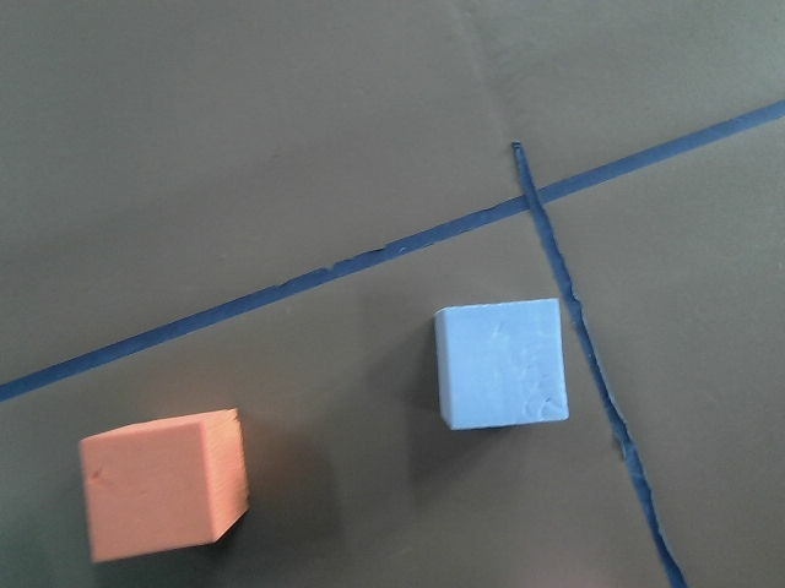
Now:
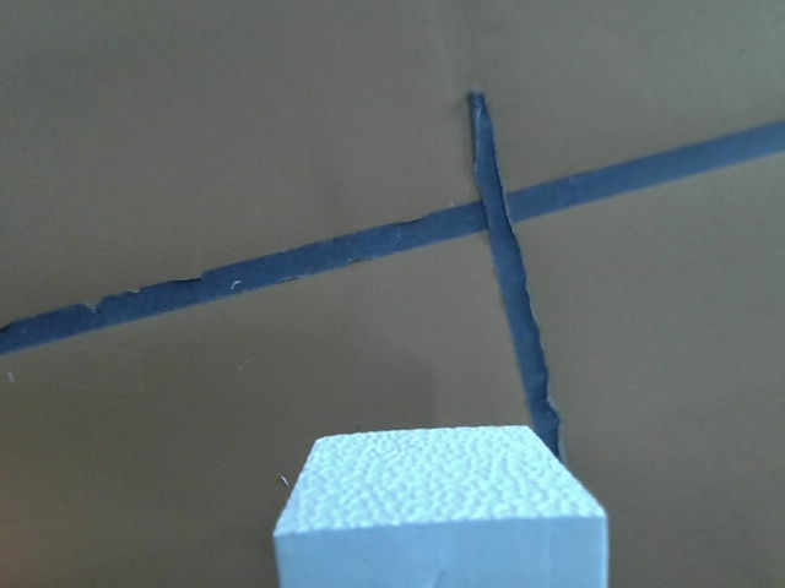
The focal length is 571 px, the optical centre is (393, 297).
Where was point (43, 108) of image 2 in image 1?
[300, 170]
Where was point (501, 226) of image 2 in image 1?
[536, 206]
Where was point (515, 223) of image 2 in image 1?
[544, 204]
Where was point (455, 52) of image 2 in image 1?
[503, 123]
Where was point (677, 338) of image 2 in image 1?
[638, 256]
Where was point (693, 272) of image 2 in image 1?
[641, 221]
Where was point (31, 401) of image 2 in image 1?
[301, 320]
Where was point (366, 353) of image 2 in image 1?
[473, 279]
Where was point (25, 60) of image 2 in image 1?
[290, 148]
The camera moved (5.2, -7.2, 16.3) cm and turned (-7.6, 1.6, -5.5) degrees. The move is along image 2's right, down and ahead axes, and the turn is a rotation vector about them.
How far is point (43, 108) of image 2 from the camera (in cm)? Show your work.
In image 1: (300, 170)
Lens distortion: small
With the camera's turn undone = (300, 170) rotated by (7.6, -1.6, 5.5) degrees = (296, 77)
Shift in x = 296 − 43 = 253 px
Pixels from centre = 296 − 393 = -97 px
Depth = (focal length × move right − pixels from centre × move ahead) ÷ shift = (571 × 5.2 − (-97) × 16.3) ÷ 253 = (2969.2 − (-1581.1)) ÷ 253 = 4550.3 ÷ 253 = 18.0 cm
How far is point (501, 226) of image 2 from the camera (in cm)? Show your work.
In image 1: (536, 206)
Lens distortion: small
With the camera's turn undone = (536, 206) rotated by (7.6, -1.6, 5.5) degrees = (535, 141)
Shift in y = 141 − 226 = -85 px
Pixels from centre = 141 − 297 = -156 px
Depth = (focal length × move down − pixels from centre × move ahead) ÷ shift = (571 × (-7.2) − (-156) × 16.3) ÷ (-85) = (-4111.2 − (-2542.8)) ÷ (-85) = -1568.4 ÷ (-85) = 18.5 cm
